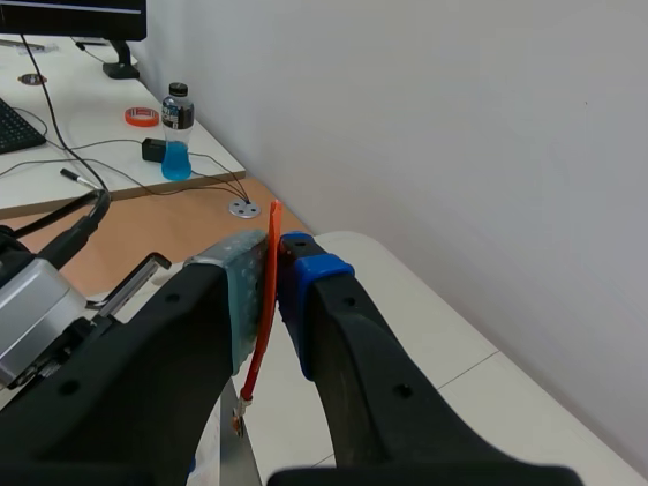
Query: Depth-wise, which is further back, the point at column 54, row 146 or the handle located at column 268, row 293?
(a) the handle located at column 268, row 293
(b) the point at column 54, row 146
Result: (b) the point at column 54, row 146
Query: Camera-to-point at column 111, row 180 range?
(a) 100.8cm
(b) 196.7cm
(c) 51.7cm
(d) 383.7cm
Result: (a) 100.8cm
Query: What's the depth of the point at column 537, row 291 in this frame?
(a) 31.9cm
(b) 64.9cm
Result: (b) 64.9cm
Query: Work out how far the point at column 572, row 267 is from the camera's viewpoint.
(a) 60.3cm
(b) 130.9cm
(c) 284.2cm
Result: (a) 60.3cm
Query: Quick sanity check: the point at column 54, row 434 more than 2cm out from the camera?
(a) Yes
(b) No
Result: (a) Yes
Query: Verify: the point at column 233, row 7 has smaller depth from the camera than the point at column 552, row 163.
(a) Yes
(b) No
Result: (b) No
